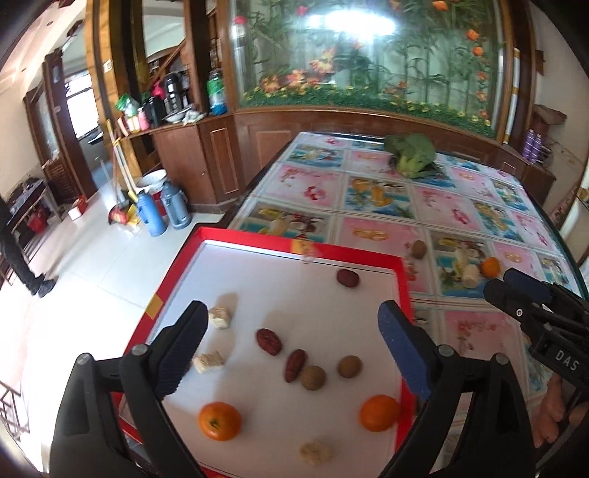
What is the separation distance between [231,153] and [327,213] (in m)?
1.25

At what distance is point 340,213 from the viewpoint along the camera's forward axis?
359mm

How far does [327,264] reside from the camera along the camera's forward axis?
10.80 inches

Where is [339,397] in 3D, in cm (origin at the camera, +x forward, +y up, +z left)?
(16.0, -13.5, -4.1)

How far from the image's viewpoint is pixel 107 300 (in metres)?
1.08

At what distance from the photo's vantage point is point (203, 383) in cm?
16.6

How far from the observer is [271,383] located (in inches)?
6.73

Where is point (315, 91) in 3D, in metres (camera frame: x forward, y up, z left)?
(1.107, 0.885, -0.138)

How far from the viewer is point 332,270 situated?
26.6 centimetres

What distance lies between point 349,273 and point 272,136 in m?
1.28

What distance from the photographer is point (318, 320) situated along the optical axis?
0.22 meters

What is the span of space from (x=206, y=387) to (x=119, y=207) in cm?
222.5

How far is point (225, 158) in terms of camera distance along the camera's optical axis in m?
1.40

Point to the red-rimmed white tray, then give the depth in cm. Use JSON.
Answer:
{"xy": [368, 257], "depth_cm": 25.7}

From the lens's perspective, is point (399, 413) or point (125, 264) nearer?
point (399, 413)

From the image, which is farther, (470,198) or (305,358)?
(470,198)

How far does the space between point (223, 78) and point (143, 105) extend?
0.59 meters

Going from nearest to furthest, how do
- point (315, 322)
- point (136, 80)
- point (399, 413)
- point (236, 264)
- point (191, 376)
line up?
point (399, 413)
point (191, 376)
point (315, 322)
point (236, 264)
point (136, 80)
